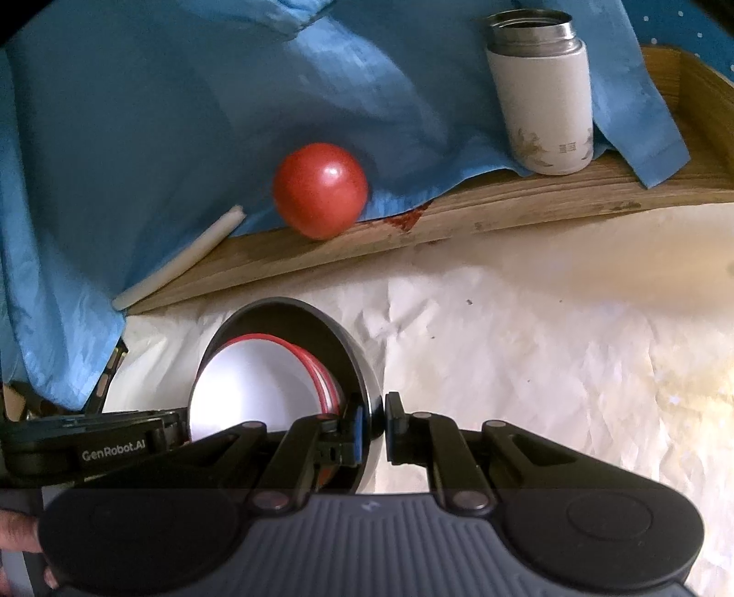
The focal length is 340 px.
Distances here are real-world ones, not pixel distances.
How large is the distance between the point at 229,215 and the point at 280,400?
0.234 metres

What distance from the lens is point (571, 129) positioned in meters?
0.164

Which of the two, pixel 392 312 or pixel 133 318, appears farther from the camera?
pixel 133 318

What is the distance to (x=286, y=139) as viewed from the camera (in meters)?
0.239

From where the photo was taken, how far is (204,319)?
38.6cm

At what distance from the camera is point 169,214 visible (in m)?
0.315

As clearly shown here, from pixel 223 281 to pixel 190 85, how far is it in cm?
18.5

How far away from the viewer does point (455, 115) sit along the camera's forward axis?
222 mm

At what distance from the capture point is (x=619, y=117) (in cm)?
16.8

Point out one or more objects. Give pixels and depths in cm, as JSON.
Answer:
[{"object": "wooden board", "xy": [505, 202], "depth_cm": 20.8}, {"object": "white dishes", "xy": [257, 391], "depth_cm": 16.0}]

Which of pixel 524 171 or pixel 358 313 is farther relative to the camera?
pixel 358 313

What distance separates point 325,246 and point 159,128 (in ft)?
0.638

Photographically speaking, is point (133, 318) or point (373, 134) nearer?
point (373, 134)

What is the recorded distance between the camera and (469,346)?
24.1 cm

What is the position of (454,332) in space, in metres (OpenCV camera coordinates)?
(0.062, 0.010, 0.251)

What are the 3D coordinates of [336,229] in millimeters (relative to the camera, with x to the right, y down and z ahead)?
(-26, -64, 240)

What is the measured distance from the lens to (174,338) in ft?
1.321

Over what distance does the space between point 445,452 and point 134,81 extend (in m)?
0.334
